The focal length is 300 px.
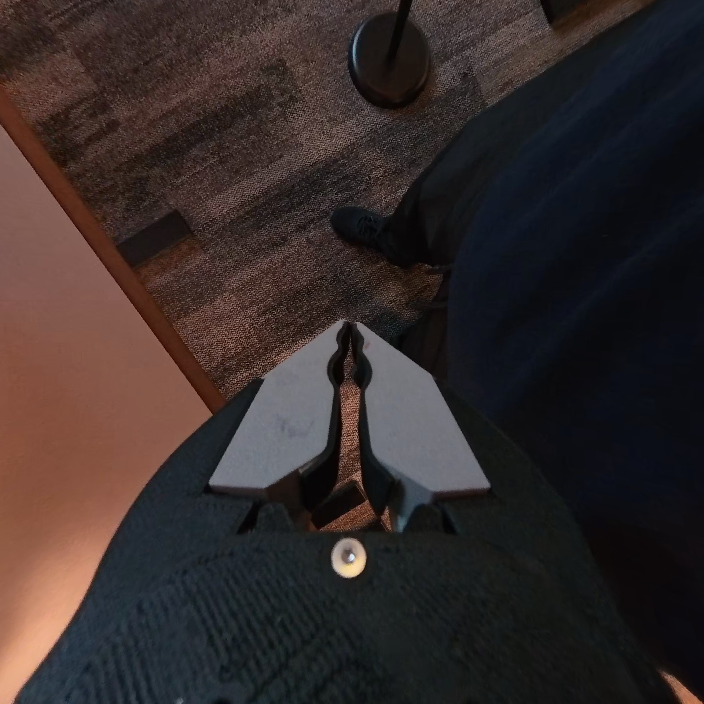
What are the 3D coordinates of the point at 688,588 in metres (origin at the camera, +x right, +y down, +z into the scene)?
(0.129, 0.091, 0.113)

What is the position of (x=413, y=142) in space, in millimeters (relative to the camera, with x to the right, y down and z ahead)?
(194, -662, 932)

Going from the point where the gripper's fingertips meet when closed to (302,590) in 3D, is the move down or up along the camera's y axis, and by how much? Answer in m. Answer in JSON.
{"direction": "down", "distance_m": 0.052}

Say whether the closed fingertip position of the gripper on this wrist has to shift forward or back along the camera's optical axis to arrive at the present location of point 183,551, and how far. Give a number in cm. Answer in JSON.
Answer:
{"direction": "back", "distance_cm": 9.8}

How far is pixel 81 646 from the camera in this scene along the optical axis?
0.043 m

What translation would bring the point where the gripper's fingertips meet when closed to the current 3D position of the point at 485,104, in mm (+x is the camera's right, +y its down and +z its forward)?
(425, -771, 786)

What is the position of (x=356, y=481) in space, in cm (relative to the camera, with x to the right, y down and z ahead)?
(1.5, 45.0, 102.8)

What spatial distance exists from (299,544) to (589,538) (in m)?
0.160

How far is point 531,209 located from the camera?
0.513ft

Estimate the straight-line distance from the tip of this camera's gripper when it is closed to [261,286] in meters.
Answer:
0.865

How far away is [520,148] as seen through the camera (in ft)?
0.692

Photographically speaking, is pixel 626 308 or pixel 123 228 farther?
pixel 123 228

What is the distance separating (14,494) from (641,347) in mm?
395

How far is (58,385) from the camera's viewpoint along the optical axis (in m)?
0.213

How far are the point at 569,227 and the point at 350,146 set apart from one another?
974 millimetres

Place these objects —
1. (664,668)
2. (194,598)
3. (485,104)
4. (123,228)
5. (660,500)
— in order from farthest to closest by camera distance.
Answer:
(485,104) > (123,228) > (664,668) > (660,500) > (194,598)

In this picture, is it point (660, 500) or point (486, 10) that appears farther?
point (486, 10)

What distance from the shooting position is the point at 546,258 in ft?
0.479

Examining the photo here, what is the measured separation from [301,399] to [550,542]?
0.065 meters

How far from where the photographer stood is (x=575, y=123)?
14.8 cm

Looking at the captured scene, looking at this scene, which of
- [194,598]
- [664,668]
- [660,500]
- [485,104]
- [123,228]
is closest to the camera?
[194,598]

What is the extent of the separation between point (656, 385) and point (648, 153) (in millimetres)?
91

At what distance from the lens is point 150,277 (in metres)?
0.906

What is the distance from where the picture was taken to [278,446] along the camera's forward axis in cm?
7.3

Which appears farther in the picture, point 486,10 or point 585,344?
point 486,10

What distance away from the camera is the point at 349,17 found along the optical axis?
2.845 ft

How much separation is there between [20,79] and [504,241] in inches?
53.52
